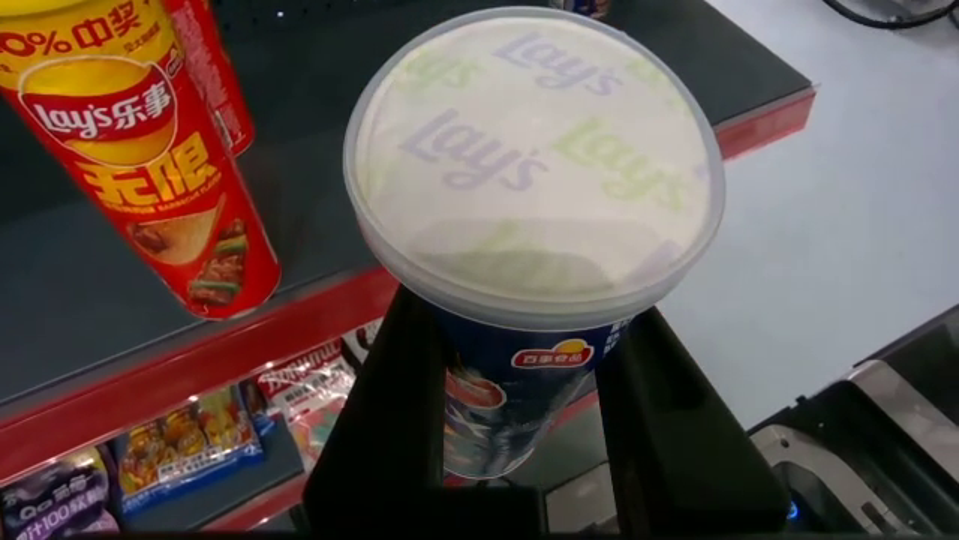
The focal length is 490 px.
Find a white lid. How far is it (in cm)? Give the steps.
Pixel: (534, 164)
Opposite edges: (345, 168), (721, 168)
Span in the image = 721 - 345 = 376 px
Real span ~ 6.0 cm
Depth = focal length * real span / span in the image = 490 * 6.0 / 376 = 7.8 cm
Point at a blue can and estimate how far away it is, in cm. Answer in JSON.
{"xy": [517, 372], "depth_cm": 8.8}
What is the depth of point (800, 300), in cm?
152.5
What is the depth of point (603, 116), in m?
0.08
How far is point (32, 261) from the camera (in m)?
0.32
